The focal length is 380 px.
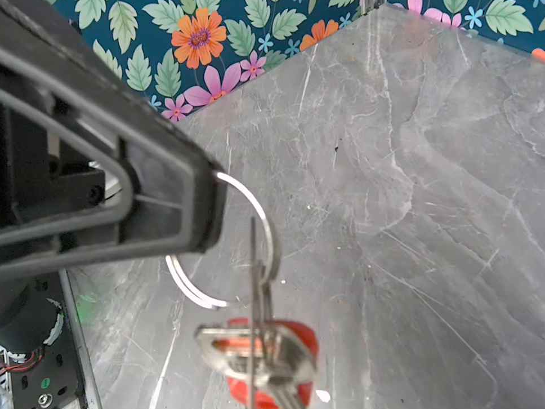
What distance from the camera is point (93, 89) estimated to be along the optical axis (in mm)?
64

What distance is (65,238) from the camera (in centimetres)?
7.1

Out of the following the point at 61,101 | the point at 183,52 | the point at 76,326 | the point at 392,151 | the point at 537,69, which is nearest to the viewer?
the point at 61,101

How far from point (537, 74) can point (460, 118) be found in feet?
0.44

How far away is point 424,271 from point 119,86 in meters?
0.39

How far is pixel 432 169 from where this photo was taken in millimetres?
484

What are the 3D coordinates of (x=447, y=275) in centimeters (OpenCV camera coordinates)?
(17.4, 6.8, 39.1)

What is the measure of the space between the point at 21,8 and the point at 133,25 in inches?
24.02

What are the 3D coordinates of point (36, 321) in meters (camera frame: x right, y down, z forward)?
(-0.256, 0.120, 0.388)

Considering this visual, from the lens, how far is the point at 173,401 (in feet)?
1.16

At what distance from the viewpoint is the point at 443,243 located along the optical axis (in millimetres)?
416

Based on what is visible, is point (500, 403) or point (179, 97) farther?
point (179, 97)

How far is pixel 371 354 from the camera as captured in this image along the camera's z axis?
35.3 centimetres

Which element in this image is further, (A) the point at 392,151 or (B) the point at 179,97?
(B) the point at 179,97

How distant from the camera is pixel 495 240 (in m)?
0.41

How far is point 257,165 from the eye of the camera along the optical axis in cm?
54.9

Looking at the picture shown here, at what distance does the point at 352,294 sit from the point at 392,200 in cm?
12.9
